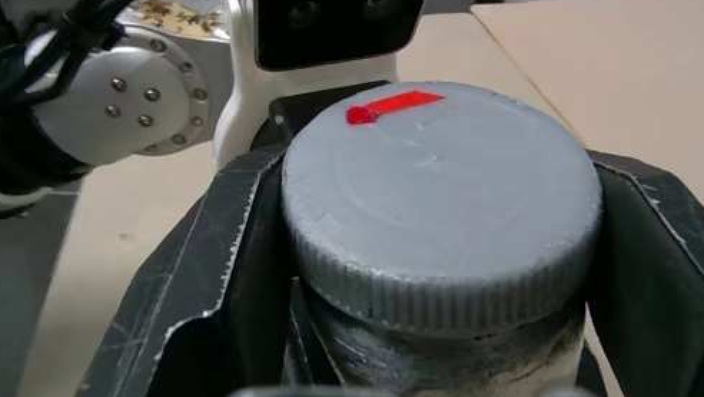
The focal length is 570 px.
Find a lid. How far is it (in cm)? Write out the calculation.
Location: (442, 202)
Opposite edges: (284, 208), (598, 208)
Size in pixels = 598 - 284 = 314 px
Physical size ≈ 4.3 cm
Depth = focal length · physical size / size in pixels = 570 · 4.3 / 314 = 7.8 cm
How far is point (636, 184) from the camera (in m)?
0.077
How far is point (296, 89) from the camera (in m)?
0.153
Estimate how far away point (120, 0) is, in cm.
14.8
